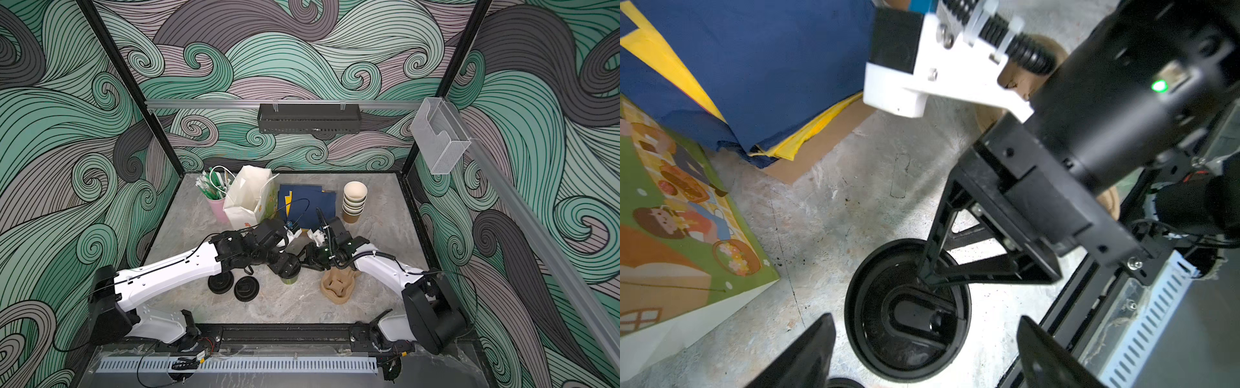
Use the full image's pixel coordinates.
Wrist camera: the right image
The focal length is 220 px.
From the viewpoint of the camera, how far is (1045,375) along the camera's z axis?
2.89 inches

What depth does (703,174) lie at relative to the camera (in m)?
0.234

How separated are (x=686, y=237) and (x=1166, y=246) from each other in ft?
1.707

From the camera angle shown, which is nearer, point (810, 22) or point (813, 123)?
point (813, 123)

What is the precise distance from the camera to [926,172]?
28.1cm

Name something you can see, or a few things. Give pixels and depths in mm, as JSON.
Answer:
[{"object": "black sip lid", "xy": [908, 312], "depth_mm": 138}]

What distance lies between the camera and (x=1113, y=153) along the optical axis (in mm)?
88

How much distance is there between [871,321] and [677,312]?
0.385 ft

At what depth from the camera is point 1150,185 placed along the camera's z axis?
303 mm

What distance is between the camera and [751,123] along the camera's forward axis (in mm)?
212

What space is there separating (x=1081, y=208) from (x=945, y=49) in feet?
0.285

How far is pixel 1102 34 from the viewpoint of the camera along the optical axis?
3.50 inches

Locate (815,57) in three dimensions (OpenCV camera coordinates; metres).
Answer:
(-0.124, -0.151, 0.245)

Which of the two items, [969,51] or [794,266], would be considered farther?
[794,266]

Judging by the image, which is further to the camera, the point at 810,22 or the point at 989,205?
the point at 810,22

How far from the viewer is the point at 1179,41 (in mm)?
74

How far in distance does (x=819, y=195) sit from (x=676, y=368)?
0.705 feet

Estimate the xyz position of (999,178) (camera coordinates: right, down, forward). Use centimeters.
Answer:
(3.0, -0.8, 8.8)
